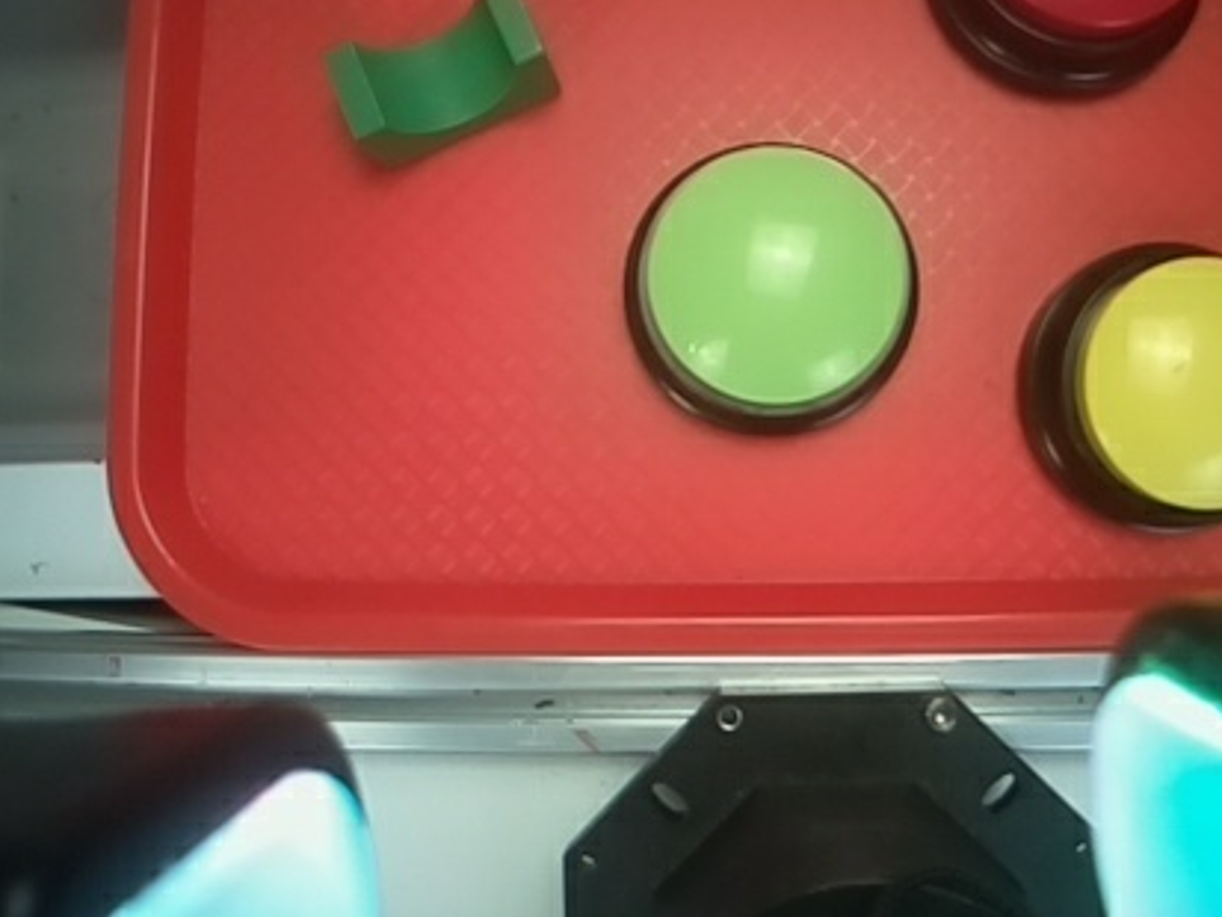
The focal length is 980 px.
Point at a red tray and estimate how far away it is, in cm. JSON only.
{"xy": [202, 282], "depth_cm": 30.4}
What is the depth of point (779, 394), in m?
0.273
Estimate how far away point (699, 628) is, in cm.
28.9
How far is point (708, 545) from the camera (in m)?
0.302
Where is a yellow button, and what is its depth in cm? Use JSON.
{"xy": [1196, 380], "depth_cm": 26.9}
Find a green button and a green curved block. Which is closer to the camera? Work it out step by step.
Green button: at (767, 273), depth ≈ 27.2 cm
Green curved block: at (445, 69), depth ≈ 30.2 cm
Comparison: 27.2 < 30.2
Closer: green button
